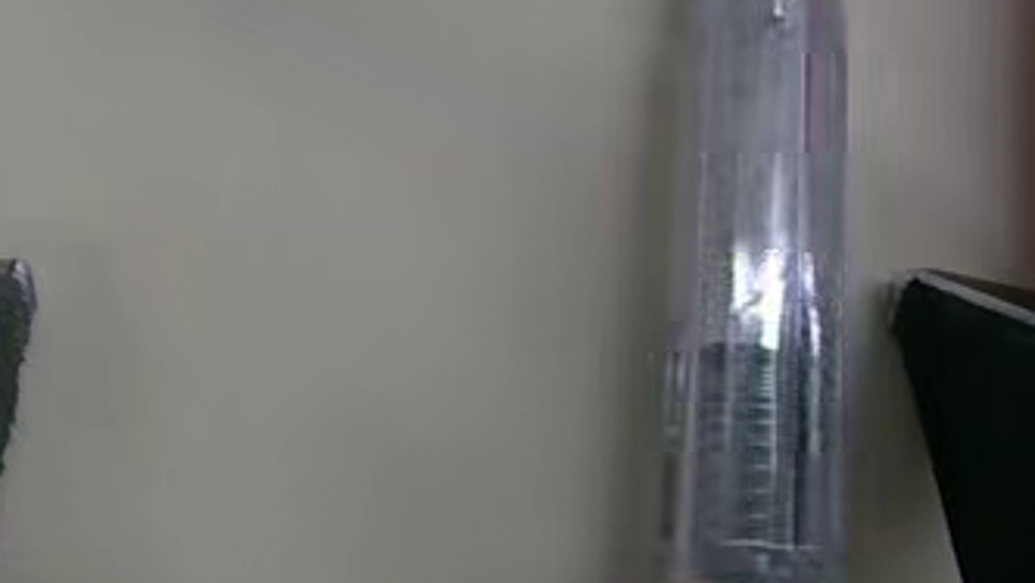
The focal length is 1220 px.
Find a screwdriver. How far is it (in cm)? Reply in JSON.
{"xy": [749, 544], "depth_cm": 8.4}
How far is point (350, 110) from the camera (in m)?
0.103
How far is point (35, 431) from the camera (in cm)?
9.4
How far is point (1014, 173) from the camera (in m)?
0.103
